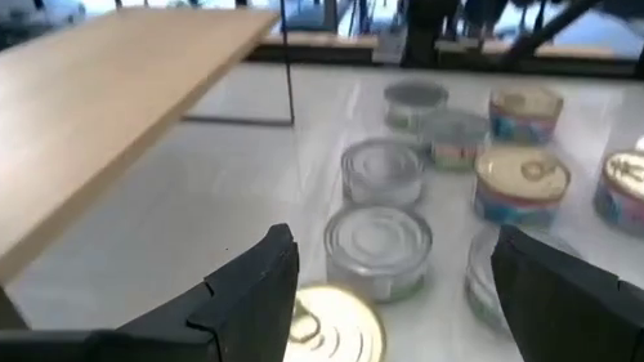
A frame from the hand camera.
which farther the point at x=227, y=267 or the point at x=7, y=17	The point at x=7, y=17.
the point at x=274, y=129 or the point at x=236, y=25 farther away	The point at x=274, y=129.
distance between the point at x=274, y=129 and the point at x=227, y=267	47cm.
